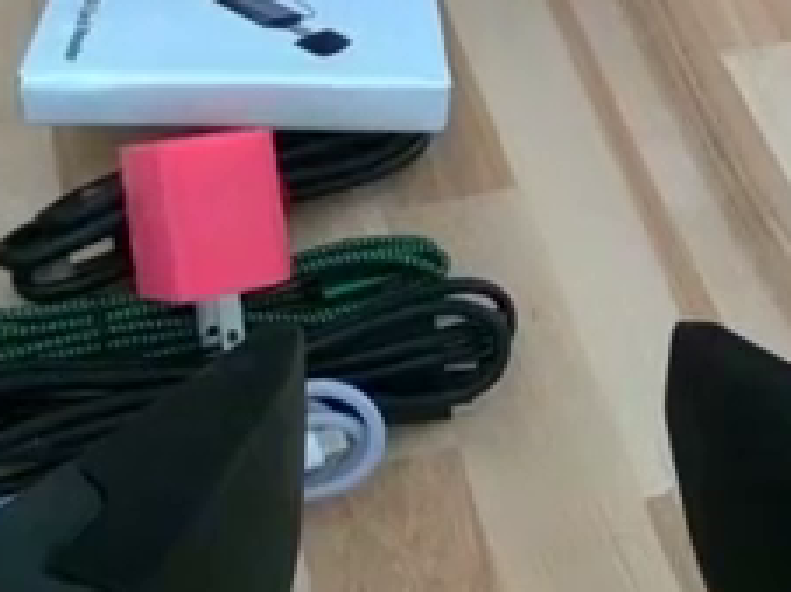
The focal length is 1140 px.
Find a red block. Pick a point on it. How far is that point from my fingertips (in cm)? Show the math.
Where the fingertips would meet: pixel (501, 378), depth ~ 11.0 cm
Red block: pixel (204, 204), depth ~ 27.2 cm
Forward = object depth - fingertip depth = 27.2 - 11.0 = 16.2 cm
Right of the fingertips ~ -5.6 cm
Down from the fingertips ~ -1.3 cm
Total distance = sqrt(forward**2 + right**2 + down**2) = sqrt(16.2**2 + (-5.6)**2 + (-1.3)**2) = 17.2 cm
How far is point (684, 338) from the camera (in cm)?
10.6
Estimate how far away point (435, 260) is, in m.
0.318
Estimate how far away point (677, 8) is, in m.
0.400
